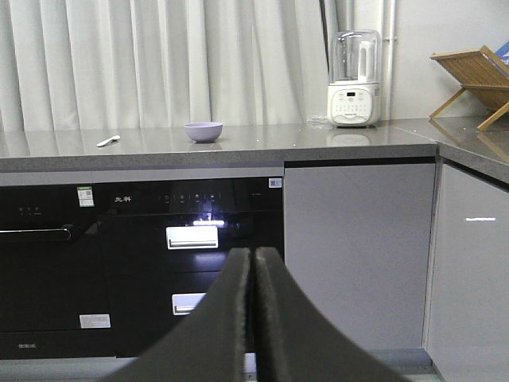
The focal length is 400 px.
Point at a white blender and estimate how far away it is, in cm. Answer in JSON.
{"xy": [354, 73], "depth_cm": 158.1}
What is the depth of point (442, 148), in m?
1.150
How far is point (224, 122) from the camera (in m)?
1.810
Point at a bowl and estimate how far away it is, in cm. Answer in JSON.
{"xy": [200, 131], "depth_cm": 128.9}
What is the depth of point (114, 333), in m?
1.356
